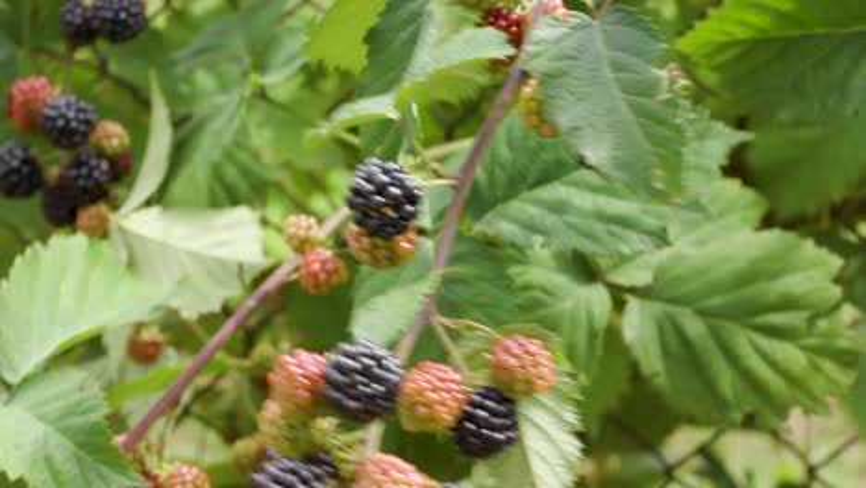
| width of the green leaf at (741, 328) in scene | 0.056 m |
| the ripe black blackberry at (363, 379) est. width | 0.017 m |
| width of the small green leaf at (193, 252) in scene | 0.033 m |
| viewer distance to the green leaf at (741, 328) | 0.612 m |
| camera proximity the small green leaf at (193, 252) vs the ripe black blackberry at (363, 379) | the ripe black blackberry |
